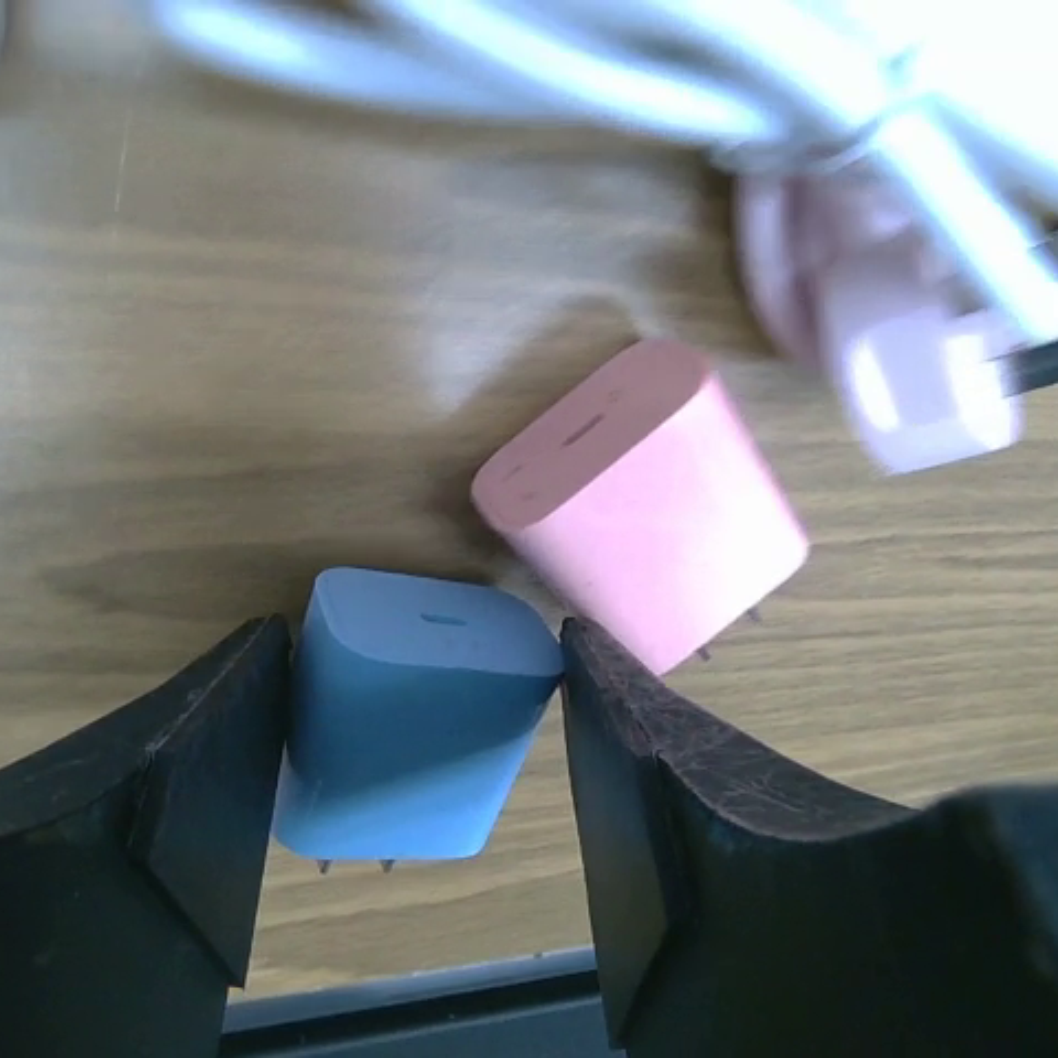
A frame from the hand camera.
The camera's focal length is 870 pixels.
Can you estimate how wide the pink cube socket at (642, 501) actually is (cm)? 4.0 cm, roughly.
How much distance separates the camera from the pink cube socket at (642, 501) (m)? 0.136 m or so.
